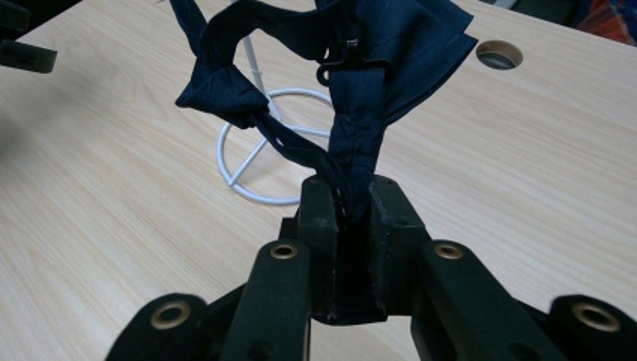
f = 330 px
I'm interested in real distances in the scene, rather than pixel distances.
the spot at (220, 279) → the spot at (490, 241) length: 21.9 centimetres
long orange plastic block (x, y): can't see any long orange plastic block
